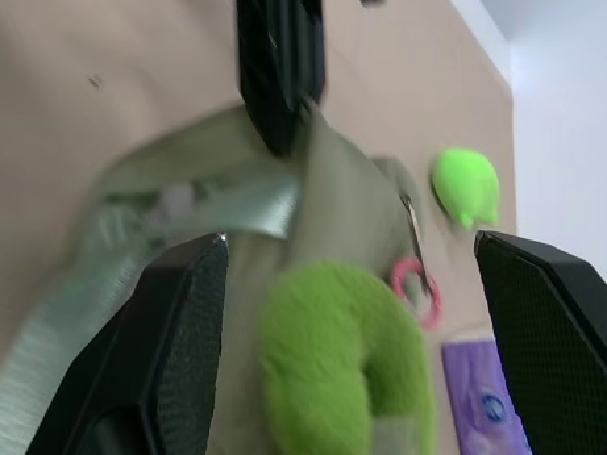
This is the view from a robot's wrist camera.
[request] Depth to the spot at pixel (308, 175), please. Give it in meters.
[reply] 0.161 meters
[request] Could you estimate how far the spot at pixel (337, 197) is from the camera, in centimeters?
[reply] 15.4 centimeters
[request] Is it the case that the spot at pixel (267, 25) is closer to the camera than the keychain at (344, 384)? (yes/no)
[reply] No
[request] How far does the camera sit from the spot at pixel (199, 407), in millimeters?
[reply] 78 millimeters
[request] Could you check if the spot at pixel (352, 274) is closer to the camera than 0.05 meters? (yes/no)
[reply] No
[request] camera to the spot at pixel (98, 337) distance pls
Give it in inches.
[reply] 2.8 inches
